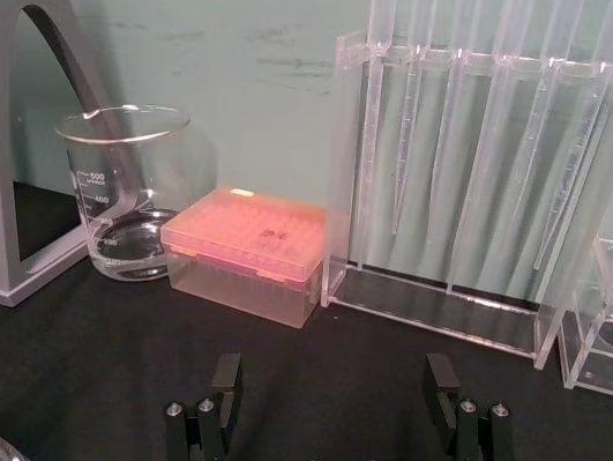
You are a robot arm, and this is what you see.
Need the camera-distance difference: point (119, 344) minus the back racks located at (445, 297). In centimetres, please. approx. -5.1 centimeters
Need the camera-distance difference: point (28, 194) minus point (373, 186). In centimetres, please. approx. 13.5 centimeters
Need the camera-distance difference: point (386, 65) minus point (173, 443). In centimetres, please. approx. 14.4 centimeters
